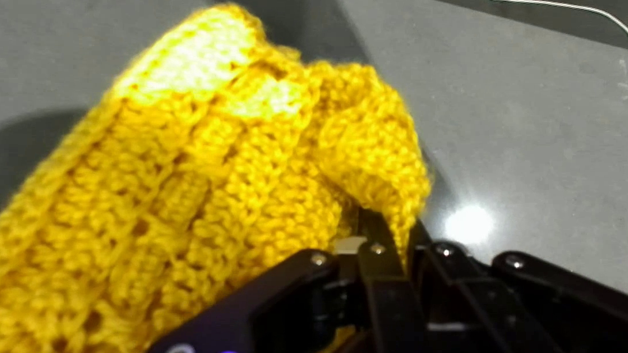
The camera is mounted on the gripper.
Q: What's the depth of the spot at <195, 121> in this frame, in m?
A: The spot at <195, 121> sits about 0.146 meters away.
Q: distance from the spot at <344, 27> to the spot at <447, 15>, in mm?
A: 64 millimeters or so.
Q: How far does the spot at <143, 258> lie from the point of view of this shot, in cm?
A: Maybe 12.9 centimeters.
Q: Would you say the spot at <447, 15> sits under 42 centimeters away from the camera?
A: yes
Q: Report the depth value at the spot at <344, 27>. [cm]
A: Maybe 22.6 centimeters.
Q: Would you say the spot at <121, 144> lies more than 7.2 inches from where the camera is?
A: no
